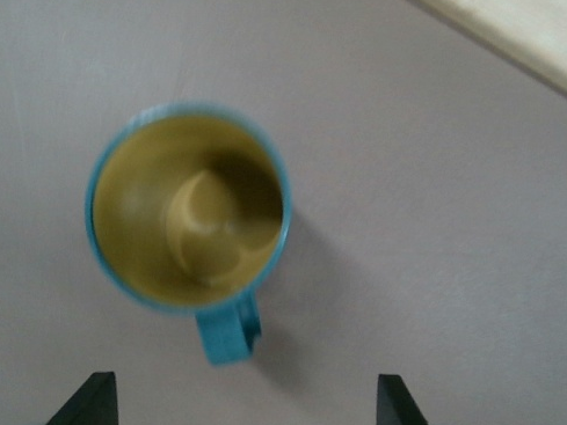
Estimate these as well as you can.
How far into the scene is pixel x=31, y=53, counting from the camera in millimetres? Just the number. 287
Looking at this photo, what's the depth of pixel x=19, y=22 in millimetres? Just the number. 290
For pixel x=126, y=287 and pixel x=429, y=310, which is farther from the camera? pixel x=429, y=310
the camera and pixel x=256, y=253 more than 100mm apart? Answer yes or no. yes
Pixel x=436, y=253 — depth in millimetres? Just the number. 259
